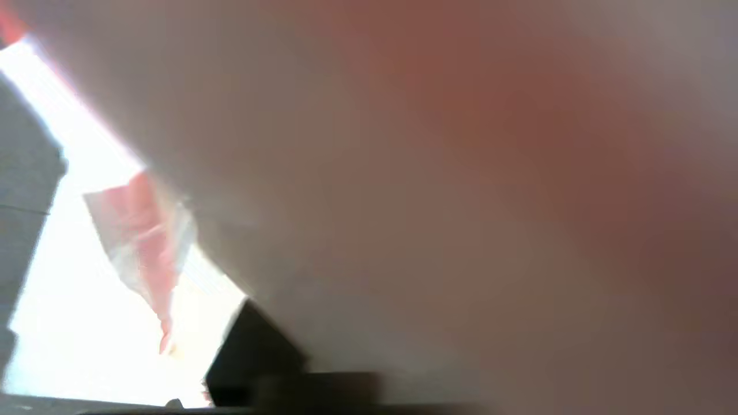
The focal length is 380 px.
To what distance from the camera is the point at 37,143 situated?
1.052 ft

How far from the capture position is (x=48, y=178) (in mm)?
336

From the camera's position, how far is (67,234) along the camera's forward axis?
36.4 cm

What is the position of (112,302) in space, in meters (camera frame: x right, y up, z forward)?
(-0.281, -0.101, 0.405)

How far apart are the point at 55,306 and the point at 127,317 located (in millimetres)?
72

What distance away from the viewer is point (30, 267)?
0.377 meters

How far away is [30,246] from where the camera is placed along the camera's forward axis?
366 mm

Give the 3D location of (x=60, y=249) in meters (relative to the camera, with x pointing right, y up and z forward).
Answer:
(-0.309, -0.040, 0.371)

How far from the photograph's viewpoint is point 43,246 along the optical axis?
367 mm

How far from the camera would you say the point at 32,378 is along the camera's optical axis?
17.13 inches

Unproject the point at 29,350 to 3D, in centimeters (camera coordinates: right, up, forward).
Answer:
(-38.4, -15.9, 41.9)

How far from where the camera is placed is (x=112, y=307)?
40.8cm

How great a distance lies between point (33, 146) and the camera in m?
0.322
